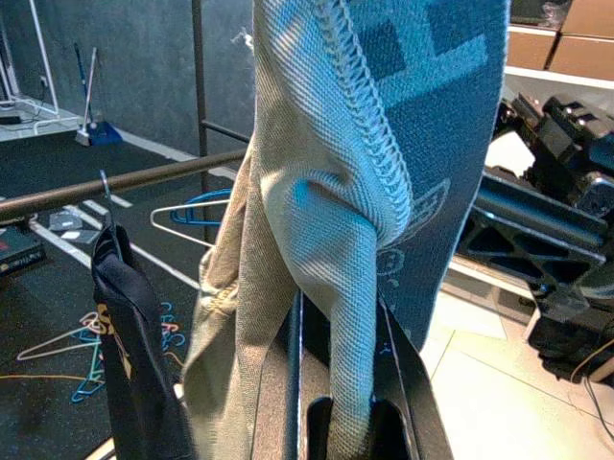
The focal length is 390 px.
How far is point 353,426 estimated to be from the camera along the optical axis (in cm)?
6.2

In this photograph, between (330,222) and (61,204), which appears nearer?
(330,222)

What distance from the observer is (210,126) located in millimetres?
856

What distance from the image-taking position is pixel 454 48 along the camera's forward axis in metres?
0.073

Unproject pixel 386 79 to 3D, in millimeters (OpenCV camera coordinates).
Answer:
(15, -27, 70)

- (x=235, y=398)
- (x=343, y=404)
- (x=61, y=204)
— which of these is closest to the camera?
(x=343, y=404)

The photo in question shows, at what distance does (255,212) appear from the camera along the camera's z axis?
91mm

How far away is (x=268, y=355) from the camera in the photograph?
69mm

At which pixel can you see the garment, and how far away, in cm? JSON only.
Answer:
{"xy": [326, 249], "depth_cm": 6.8}

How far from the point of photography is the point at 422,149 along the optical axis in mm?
80

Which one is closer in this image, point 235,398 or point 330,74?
point 330,74

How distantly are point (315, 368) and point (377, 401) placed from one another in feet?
0.038

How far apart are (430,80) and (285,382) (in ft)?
0.204

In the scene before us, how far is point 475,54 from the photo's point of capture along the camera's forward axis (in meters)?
0.075

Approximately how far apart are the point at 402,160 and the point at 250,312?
58 millimetres

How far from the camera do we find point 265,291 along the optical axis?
100 mm

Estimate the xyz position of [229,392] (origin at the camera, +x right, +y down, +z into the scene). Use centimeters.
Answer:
(-2.4, 5.3, 12.1)

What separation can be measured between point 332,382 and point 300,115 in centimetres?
4.6
